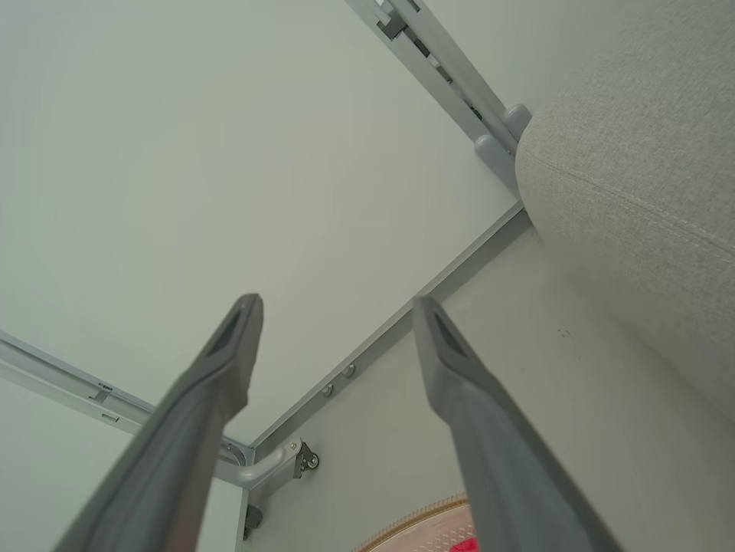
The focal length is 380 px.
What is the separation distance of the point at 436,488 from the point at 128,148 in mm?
753

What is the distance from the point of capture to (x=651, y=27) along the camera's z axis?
299 mm

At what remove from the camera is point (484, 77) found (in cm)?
62.0

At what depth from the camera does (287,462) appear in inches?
34.28

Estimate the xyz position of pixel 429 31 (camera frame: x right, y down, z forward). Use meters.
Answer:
(0.095, -0.376, 0.577)

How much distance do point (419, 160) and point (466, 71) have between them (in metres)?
0.154

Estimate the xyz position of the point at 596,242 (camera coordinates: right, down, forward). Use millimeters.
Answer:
(176, -26, 306)

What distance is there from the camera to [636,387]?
48.9 cm

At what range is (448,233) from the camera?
29.70 inches

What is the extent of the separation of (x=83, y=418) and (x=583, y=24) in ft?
3.727

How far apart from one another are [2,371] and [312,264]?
2.084ft

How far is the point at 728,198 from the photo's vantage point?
0.205 metres

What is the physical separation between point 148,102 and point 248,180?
0.197m

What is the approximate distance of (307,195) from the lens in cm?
67.3

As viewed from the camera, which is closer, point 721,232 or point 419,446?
point 721,232

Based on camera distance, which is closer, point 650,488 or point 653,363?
point 650,488

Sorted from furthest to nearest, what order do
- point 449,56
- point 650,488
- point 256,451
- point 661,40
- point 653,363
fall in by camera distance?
point 256,451, point 449,56, point 653,363, point 650,488, point 661,40

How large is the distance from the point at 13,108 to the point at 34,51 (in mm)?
99

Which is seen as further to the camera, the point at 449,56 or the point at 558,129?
the point at 449,56

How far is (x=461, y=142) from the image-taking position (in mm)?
672

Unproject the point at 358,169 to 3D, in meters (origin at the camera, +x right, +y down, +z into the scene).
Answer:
(-0.015, -0.190, 0.666)

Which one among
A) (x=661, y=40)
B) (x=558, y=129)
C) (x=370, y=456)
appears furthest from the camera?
(x=370, y=456)

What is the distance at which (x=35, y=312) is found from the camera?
688 mm
